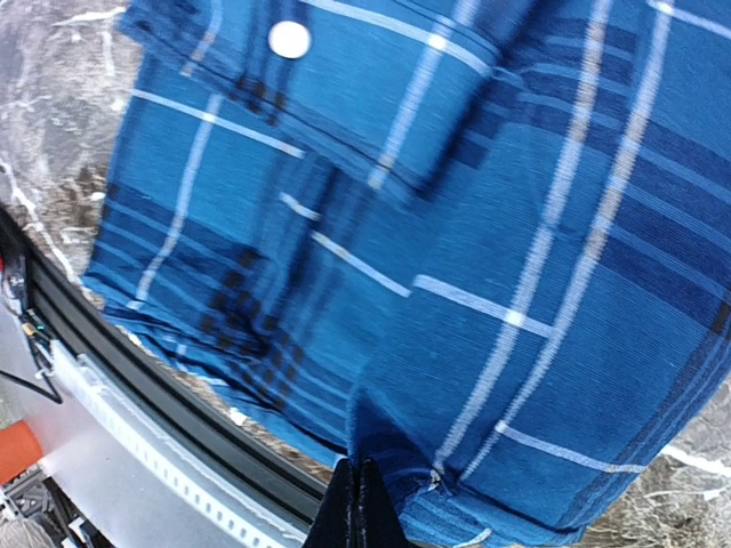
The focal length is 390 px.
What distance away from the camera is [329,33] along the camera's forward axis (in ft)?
0.34

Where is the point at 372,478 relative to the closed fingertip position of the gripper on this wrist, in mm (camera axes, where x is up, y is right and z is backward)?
(6, 4, 14)

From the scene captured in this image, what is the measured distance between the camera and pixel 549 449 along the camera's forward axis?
0.10 meters

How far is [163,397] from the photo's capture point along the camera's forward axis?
22.3 centimetres

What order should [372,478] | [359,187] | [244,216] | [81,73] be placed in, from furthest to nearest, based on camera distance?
[81,73]
[244,216]
[359,187]
[372,478]

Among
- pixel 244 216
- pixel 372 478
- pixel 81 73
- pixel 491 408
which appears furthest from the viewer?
pixel 81 73

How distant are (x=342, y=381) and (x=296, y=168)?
0.08 meters

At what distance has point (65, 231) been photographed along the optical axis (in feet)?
0.74

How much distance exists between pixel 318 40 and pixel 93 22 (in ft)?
0.60

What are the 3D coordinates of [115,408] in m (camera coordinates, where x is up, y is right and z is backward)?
(-0.105, -0.187, -0.255)

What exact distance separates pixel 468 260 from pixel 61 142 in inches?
10.63

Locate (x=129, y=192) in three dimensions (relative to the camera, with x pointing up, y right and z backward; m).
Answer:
(0.038, -0.104, -0.158)

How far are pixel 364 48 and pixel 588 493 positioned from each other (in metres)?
0.16

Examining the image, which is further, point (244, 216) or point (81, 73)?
point (81, 73)

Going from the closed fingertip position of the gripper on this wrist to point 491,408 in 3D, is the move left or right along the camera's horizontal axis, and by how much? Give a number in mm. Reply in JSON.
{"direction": "right", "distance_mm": 39}

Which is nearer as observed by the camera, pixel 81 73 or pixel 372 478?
pixel 372 478

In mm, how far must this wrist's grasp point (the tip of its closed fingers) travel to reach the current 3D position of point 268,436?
116

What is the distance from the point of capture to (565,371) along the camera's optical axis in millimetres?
95

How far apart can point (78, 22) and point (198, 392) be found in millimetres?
253

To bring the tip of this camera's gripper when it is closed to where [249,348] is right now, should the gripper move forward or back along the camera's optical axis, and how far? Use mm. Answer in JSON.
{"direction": "forward", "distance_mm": 61}

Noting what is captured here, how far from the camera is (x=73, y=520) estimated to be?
0.51m

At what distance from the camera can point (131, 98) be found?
0.14 m

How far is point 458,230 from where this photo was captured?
0.10m

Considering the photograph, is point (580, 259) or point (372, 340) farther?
point (372, 340)

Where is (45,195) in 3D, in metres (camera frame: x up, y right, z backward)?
(0.060, -0.238, -0.231)

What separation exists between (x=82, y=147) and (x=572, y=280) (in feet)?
0.87

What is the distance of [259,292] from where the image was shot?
152 millimetres
